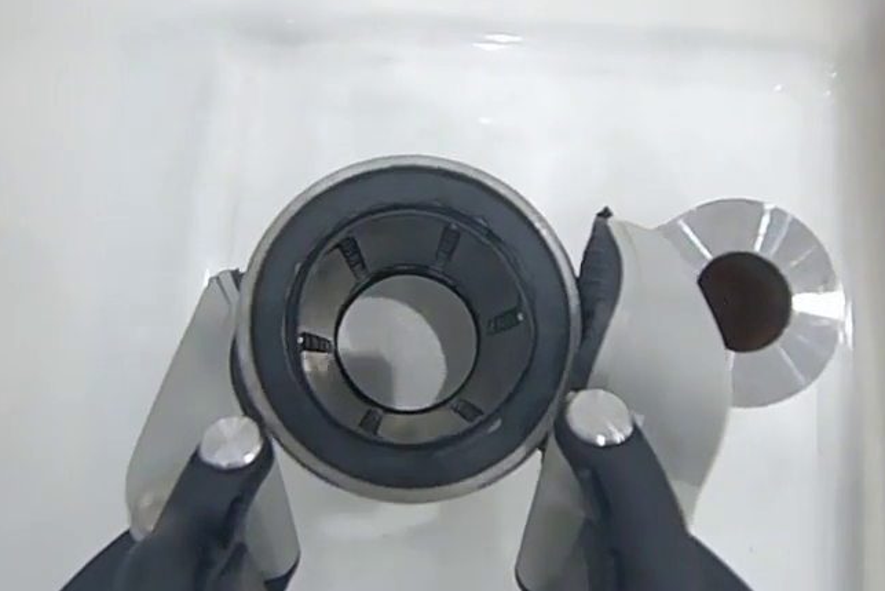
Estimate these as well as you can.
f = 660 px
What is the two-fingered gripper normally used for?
It is used for grasping and moving objects.
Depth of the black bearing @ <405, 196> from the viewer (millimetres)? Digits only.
106
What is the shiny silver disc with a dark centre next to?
It is next to the gripper's right finger.
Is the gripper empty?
No, it's holding a round part.
